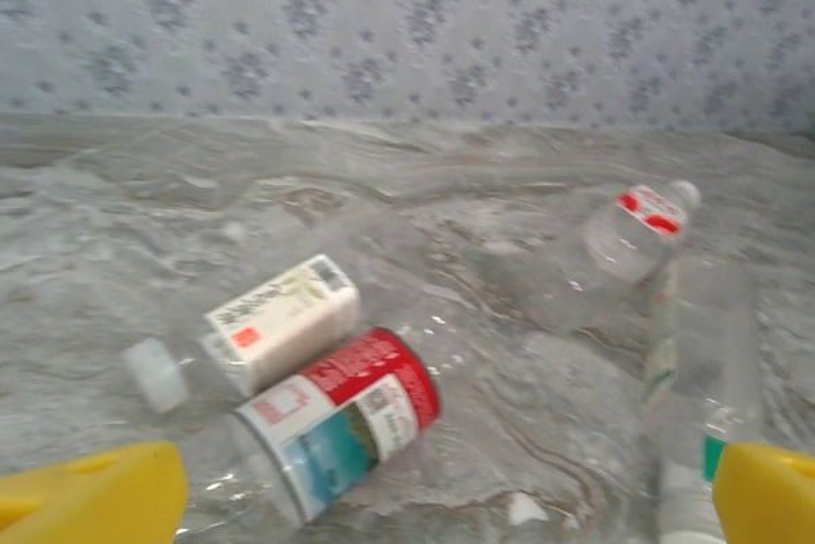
If we cropped this photo down to only its right half, would the white-label bottle near (279, 320) still be in it?
No
Which border of the frame, right or left, lies nearest the white-label bottle near (279, 320)?
Left
